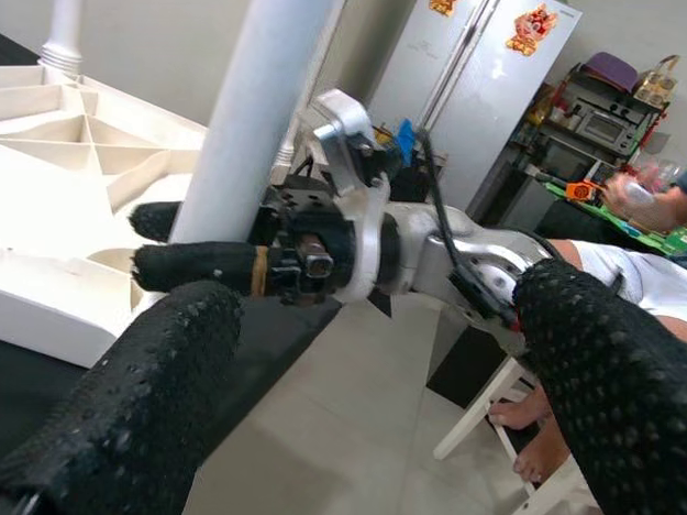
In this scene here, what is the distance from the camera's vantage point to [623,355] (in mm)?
68

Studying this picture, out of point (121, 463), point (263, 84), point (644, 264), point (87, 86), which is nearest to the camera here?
point (121, 463)

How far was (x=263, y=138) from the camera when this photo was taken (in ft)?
0.764

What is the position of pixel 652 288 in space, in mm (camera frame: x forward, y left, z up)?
(1012, -704, -71)

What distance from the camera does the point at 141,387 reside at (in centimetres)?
6.2

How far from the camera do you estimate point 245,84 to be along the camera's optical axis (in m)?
0.224

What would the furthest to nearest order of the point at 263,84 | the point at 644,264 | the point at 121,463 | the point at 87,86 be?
the point at 644,264 → the point at 87,86 → the point at 263,84 → the point at 121,463

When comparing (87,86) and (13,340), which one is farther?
(87,86)

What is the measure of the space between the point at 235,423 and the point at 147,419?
0.902ft

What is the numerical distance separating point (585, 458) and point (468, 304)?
0.201 m

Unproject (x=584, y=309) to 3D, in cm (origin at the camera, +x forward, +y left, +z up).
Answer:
(7.9, -4.3, -0.9)

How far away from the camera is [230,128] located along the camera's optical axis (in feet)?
0.753

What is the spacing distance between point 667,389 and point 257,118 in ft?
0.686

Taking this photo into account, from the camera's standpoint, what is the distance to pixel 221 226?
24.2cm

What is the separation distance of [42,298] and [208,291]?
245 mm

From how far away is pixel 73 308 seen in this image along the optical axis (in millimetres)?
288

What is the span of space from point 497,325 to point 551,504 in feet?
3.040

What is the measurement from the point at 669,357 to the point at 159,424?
2.93 inches

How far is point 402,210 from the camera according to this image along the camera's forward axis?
28.7 centimetres

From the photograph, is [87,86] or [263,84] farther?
[87,86]

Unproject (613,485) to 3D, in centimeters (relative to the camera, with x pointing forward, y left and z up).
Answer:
(6.7, -4.0, -3.4)

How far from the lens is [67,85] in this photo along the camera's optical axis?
0.607 metres

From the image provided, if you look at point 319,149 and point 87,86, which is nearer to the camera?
point 319,149
